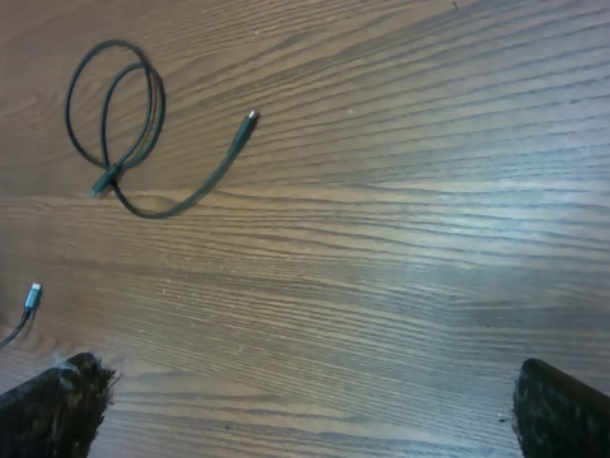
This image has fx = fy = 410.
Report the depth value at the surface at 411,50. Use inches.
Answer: Approximately 11 inches.
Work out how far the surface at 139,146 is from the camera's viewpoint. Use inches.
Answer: 16 inches from the camera.
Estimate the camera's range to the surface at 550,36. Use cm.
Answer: The camera is 24 centimeters from the surface at 550,36.
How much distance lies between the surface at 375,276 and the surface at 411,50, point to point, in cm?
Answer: Around 16 centimeters.
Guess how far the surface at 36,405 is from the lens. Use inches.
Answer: Maybe 3 inches.
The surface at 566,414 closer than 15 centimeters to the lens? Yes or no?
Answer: yes
